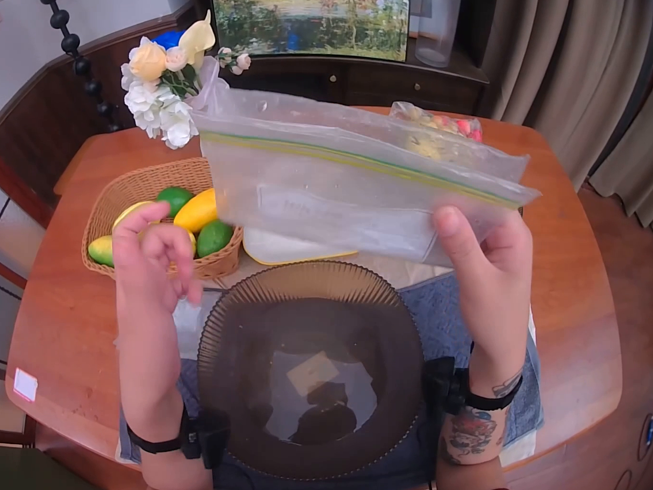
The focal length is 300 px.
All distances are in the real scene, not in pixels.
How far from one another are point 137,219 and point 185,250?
0.042 metres

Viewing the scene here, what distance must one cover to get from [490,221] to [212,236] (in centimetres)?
35.7

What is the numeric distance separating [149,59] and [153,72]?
0.85 inches

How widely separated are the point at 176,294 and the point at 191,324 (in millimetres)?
196

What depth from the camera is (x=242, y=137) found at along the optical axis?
13.4 cm

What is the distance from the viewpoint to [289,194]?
16.4 centimetres

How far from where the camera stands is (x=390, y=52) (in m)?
0.718

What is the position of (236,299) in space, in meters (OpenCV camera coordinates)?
(-0.111, 0.070, 0.353)

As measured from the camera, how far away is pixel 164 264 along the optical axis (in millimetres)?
206

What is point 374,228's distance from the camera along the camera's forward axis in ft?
0.589

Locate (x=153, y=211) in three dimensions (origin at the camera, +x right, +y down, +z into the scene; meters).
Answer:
(-0.121, -0.024, 0.181)

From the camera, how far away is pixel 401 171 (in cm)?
13.6

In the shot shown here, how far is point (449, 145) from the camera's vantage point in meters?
0.123

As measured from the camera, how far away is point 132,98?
0.340 metres

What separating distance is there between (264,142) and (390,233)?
0.095 m

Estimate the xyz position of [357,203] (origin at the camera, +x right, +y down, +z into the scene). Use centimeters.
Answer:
(1.7, -2.3, 16.0)

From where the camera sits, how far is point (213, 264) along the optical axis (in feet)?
1.193
